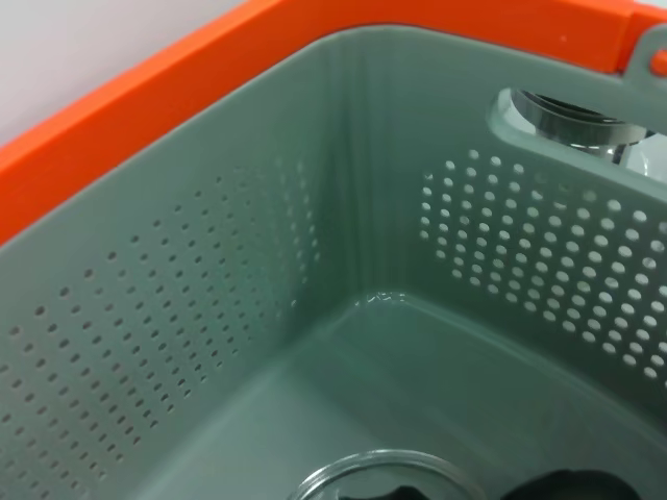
The depth of the spot at pixel 351,371 is 34.3 cm.
The spot at pixel 530,289 lies at roughly 31.4 cm from the camera.
In this image, the depth of the spot at pixel 453,58 is roughly 25.4 cm.
The spot at pixel 310,258 sits 33.1 cm from the camera.
